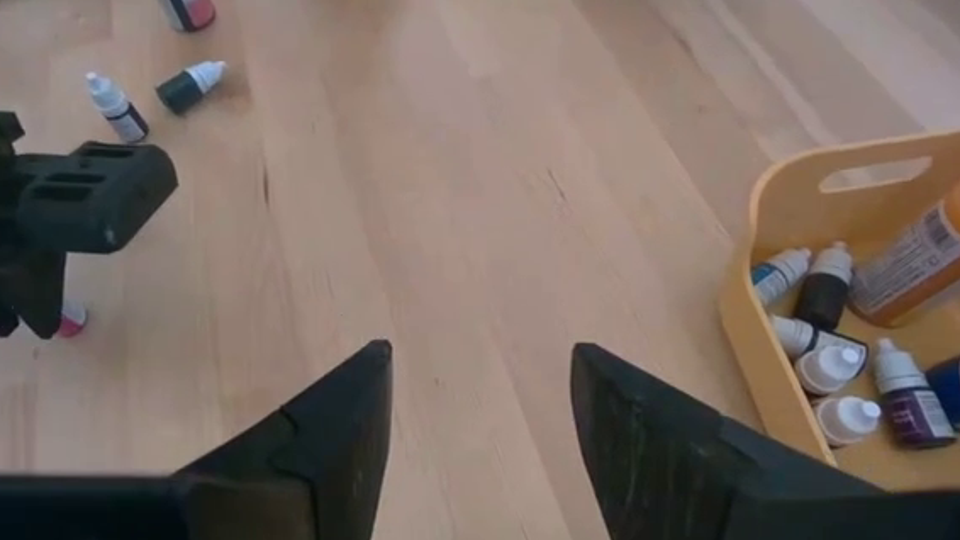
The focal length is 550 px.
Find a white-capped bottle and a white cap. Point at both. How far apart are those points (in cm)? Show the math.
White-capped bottle: at (114, 106), depth ≈ 33.3 cm
White cap: at (826, 369), depth ≈ 22.0 cm
Difference across the image ≈ 38.2 cm
Depth difference = 33.3 − 22.0 = 11.3 cm
Total distance = √(difference across the image² + depth difference²) = √(38.2² + 11.3²) = 39.8 cm
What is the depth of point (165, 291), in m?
0.307
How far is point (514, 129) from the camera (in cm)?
34.1
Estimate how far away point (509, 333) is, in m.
0.280
